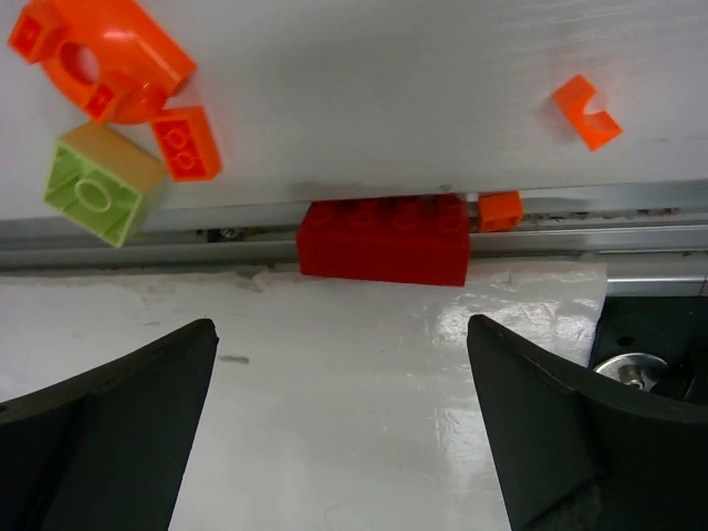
Comparing the spot at pixel [335, 483] with the spot at pixel [480, 187], the object at greater depth is the spot at pixel [335, 483].
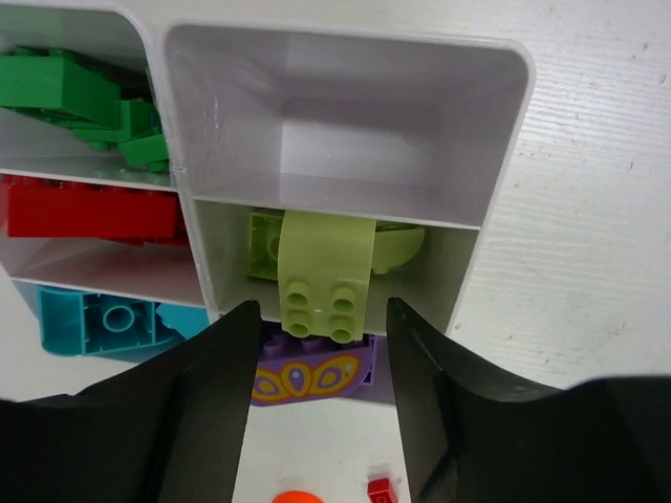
Comparing the spot at pixel [23, 224] with the spot at pixel [535, 192], the object at greater depth is the spot at pixel [535, 192].
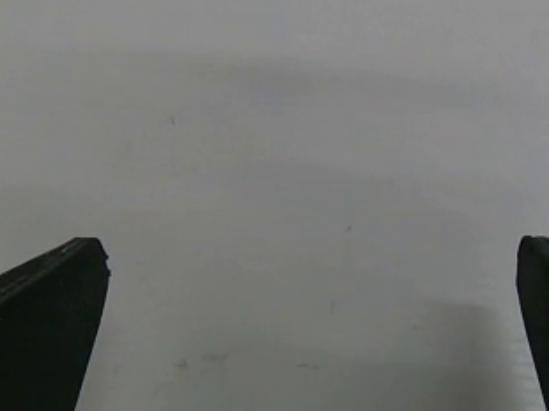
Comparing the spot at pixel [154, 309] with the spot at pixel [85, 64], the object at greater depth is the spot at pixel [85, 64].
